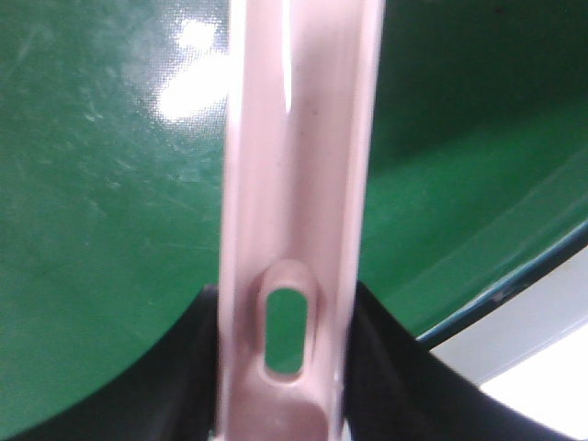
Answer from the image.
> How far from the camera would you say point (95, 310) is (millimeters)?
253 millimeters
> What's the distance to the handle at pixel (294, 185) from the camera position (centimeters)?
12 centimeters
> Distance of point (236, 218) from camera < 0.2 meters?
yes
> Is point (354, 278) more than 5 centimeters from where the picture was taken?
yes
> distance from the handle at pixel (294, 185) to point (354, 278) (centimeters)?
3 centimeters
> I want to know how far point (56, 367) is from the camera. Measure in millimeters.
283 millimeters
